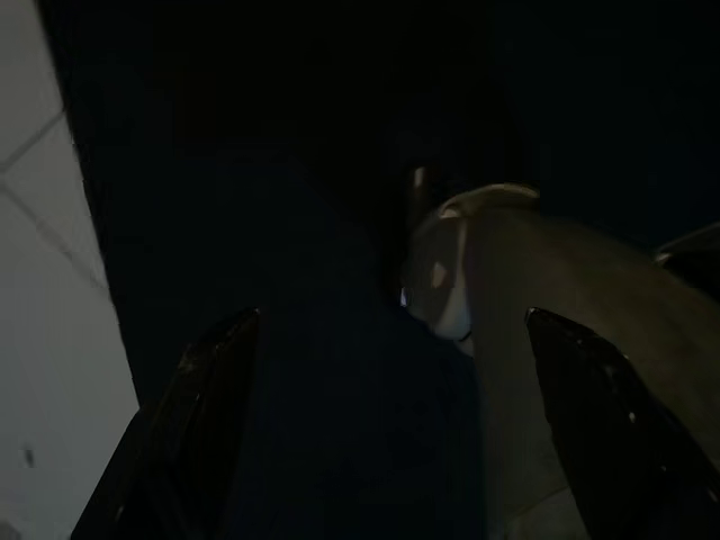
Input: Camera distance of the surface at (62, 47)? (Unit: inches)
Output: 21.6 inches
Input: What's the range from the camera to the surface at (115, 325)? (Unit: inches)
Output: 23.7 inches
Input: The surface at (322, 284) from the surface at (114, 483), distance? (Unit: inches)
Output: 21.2 inches
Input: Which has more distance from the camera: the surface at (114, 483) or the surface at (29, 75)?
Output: The surface at (29, 75)
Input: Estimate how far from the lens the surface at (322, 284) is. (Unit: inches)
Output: 23.6 inches
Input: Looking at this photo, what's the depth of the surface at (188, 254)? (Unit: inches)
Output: 23.6 inches
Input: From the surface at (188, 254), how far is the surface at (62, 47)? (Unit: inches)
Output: 11.6 inches
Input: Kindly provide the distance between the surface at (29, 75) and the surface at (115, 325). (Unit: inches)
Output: 13.0 inches
